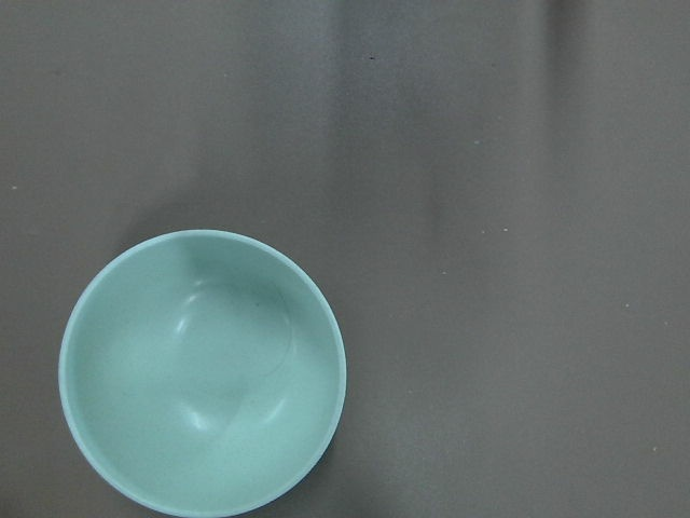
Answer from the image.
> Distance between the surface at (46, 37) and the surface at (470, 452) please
around 34.5 cm
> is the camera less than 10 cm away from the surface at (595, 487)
no
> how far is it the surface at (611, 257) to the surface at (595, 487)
around 13.3 cm
